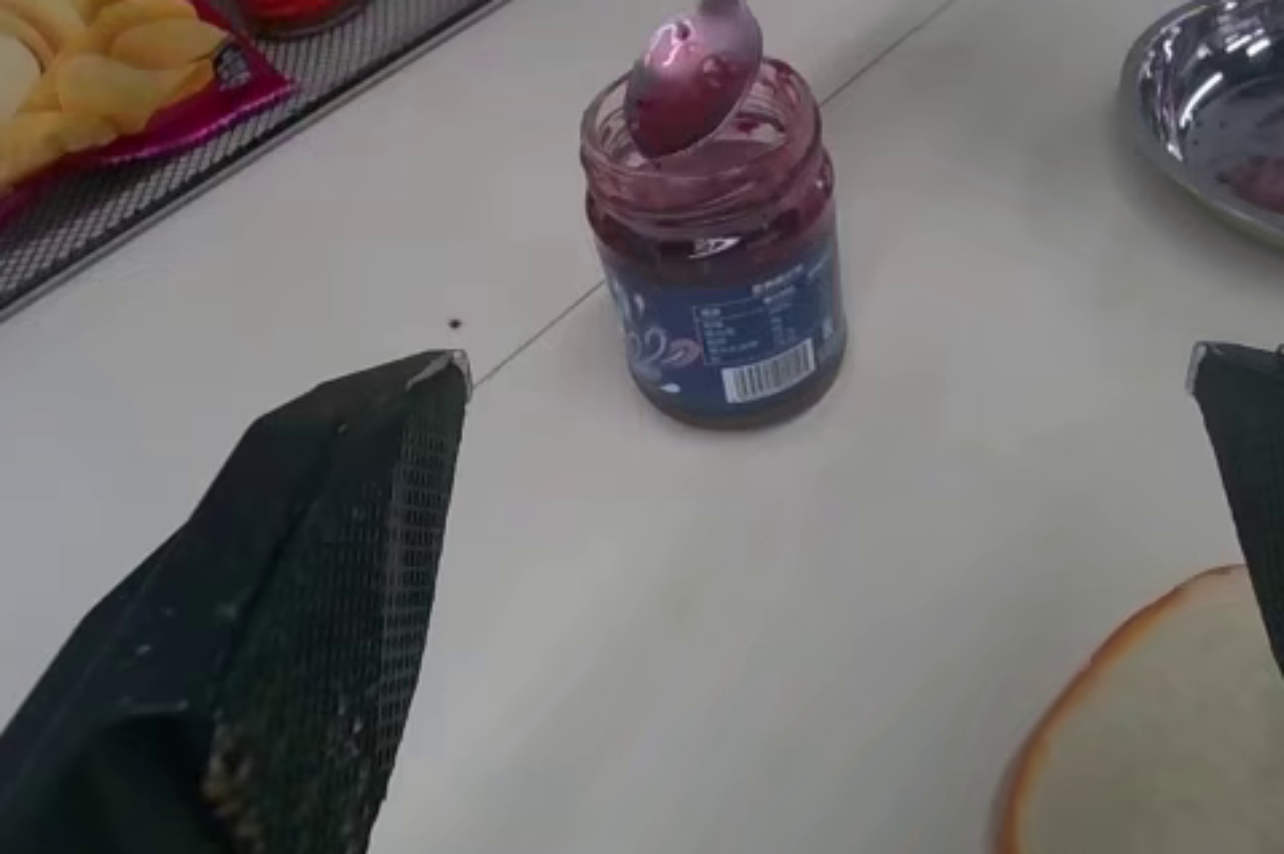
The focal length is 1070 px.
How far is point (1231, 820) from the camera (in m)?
0.180
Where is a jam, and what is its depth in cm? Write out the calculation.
Location: (713, 232)
Endpoints: (603, 261), (833, 235)
Size in pixels = √((833 - 603)² + (261 - 235)²) = 231 px
Physical size ≈ 5.2 cm
Distance = focal length × physical size / size in pixels = 1070 × 5.2 / 231 = 24.1 cm
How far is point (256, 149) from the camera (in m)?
0.390
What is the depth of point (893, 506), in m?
0.247
